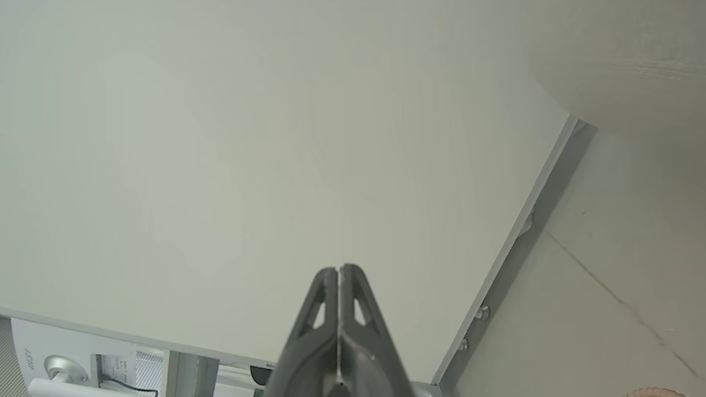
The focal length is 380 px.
How far is the spot at pixel (x=496, y=66) away from the spot at pixel (x=347, y=74)?
A) 94.3 cm
B) 25.4 cm
C) 13.2 cm
D) 49.0 cm
B
How far is the spot at pixel (x=111, y=178) away from the spot at pixel (x=0, y=236)?
A) 43.8 cm
B) 26.7 cm
B
How far is the spot at pixel (x=191, y=183) away from the spot at pixel (x=318, y=86)?
A) 19.3 cm
B) 12.7 cm
C) 44.8 cm
D) 29.4 cm
D
If I'm looking through this camera, how far away is the spot at pixel (x=347, y=74)?
A) 65.7 cm
B) 39.3 cm
A
How far from the camera would you say the spot at pixel (x=318, y=86) is?
A) 93.2 cm
B) 65.9 cm
C) 33.0 cm
D) 46.6 cm
B
Where along the depth axis is the spot at pixel (x=0, y=236), counting from the camera?
A) 148.3 cm
B) 69.5 cm
C) 32.6 cm
B
Depth estimate for the spot at pixel (x=111, y=178), please.
A) 35.7 cm
B) 67.9 cm
C) 18.8 cm
D) 9.9 cm
B
how far away is the spot at pixel (x=496, y=66) from the camera in this shot
A) 67.0 cm
B) 145.8 cm
C) 215.1 cm
D) 98.9 cm
A
